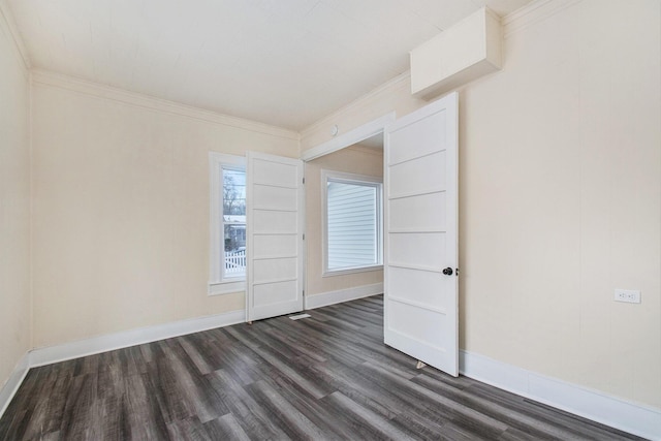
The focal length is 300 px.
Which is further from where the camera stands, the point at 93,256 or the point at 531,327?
the point at 93,256

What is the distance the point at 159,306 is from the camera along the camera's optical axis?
12.0 ft

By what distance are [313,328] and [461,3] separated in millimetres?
3677

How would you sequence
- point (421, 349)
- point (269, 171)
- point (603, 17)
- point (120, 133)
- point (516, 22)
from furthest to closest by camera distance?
point (269, 171), point (120, 133), point (421, 349), point (516, 22), point (603, 17)

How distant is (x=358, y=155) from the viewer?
5.73m

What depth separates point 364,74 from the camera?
3.19 meters

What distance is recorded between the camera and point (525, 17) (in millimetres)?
2271

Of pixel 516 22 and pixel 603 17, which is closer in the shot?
pixel 603 17

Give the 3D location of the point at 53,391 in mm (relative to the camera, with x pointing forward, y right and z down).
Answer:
(2451, -2276, 1407)

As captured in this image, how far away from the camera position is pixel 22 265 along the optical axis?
2676 mm

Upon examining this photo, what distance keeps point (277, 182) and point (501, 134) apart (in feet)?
10.0

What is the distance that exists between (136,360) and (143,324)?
58 centimetres

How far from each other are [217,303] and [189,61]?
9.68 feet

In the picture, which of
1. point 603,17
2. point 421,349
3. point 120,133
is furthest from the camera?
point 120,133

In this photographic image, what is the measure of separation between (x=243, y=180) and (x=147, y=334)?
234cm

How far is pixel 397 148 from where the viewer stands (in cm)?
315

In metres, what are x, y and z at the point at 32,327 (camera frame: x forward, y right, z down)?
(2.93, -2.92, 1.05)

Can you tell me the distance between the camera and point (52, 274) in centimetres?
304

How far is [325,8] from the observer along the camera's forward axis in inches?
88.6

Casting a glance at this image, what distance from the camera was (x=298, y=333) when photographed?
3.78m

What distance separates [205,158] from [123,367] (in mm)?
2563

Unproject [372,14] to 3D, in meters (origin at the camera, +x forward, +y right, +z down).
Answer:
(2.31, 0.32, -1.59)

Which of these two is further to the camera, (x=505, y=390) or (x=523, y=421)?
(x=505, y=390)
